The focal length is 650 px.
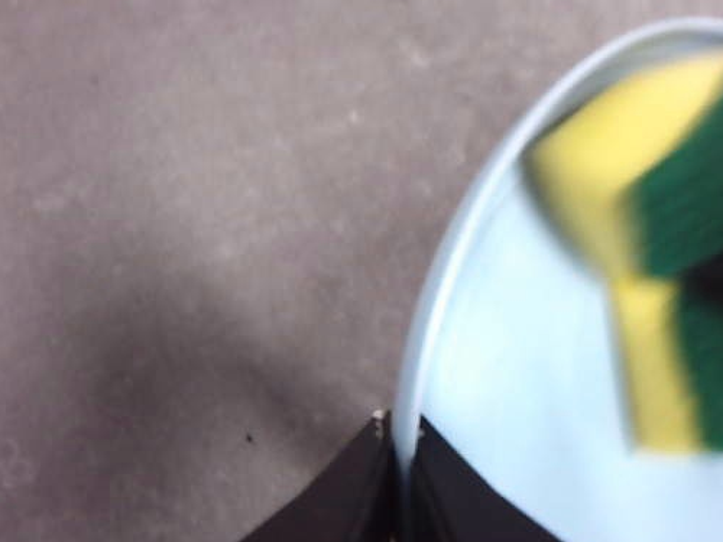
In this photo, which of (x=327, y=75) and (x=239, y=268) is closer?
(x=239, y=268)

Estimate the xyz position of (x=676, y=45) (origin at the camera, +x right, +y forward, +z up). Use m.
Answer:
(0.084, 0.175, 0.060)

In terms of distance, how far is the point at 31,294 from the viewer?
342 millimetres

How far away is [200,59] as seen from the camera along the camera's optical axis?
44.3cm

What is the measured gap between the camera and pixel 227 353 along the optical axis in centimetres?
33.8

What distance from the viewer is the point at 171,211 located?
379mm

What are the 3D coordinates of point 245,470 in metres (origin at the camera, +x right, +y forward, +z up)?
(-0.055, 0.310, -0.094)

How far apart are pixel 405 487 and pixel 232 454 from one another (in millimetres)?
217

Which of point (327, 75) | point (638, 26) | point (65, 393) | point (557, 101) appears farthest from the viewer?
point (638, 26)

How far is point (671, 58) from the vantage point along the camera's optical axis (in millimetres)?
174

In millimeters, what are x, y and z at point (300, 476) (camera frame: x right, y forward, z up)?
(-29, 312, -98)

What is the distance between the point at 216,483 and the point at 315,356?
79mm

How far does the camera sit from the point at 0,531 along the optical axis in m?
0.29

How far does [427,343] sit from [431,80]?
379 mm

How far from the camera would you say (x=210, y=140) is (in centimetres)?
41.0

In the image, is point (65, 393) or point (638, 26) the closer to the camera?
point (65, 393)

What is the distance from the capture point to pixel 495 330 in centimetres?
15.5

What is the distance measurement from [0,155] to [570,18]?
0.42 metres

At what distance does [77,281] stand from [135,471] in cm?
10.7

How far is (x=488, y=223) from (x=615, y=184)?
0.125 ft

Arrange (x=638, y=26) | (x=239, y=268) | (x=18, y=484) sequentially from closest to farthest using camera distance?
(x=18, y=484), (x=239, y=268), (x=638, y=26)

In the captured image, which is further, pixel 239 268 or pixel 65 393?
pixel 239 268

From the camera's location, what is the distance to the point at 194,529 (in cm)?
29.4
